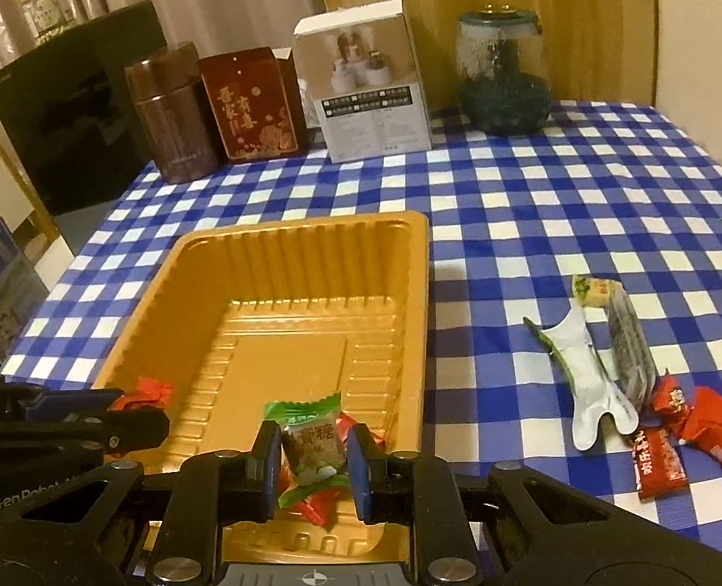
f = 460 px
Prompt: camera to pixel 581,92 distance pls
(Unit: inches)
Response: Roughly 24.9 inches.

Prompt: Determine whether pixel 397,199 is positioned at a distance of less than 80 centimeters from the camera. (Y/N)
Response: Y.

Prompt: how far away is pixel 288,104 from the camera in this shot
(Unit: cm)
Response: Roughly 58.4 centimeters.

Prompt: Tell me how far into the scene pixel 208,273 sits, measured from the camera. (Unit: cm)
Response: Roughly 39.8 centimeters.

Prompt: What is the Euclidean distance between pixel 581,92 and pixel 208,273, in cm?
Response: Roughly 61.6 centimeters.

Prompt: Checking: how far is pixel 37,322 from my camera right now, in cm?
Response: Roughly 44.3 centimeters.

